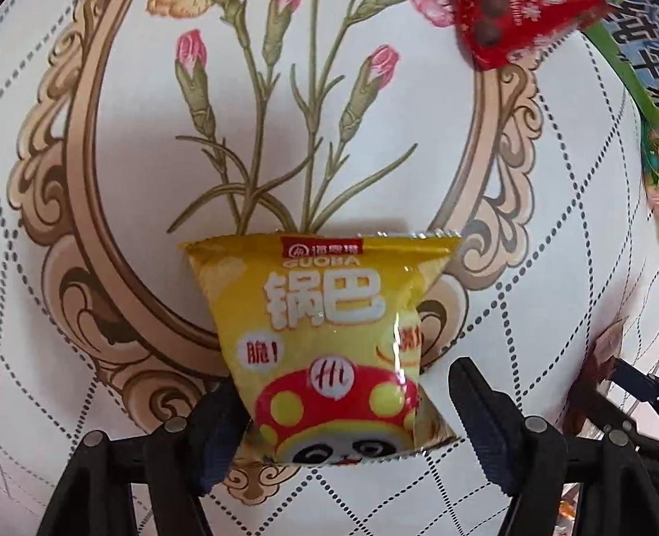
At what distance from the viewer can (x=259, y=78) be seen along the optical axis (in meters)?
0.075

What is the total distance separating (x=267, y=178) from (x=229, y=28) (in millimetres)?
49

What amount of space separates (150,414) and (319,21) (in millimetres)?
137

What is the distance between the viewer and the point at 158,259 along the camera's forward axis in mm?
80

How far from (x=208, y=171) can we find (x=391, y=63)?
6.4cm

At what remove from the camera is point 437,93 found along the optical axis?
86 mm

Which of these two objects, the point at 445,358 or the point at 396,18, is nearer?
the point at 396,18

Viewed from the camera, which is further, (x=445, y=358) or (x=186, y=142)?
(x=445, y=358)

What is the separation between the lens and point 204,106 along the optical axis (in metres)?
0.074

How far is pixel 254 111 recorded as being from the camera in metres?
0.078

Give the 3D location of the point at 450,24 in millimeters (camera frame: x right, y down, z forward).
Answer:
(40, -86, 78)

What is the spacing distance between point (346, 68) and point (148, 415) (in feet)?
0.423

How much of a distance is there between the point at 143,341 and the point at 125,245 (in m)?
0.030

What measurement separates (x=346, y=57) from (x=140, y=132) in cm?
6.3

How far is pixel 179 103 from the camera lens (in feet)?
0.234

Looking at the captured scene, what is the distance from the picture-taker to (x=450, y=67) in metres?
0.084

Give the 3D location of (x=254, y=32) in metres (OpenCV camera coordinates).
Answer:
(-0.023, -0.068, 0.070)

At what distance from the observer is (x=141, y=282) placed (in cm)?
8.0

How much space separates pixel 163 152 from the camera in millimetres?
74

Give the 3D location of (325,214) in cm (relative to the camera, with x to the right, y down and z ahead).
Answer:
(-0.1, -1.6, 9.0)
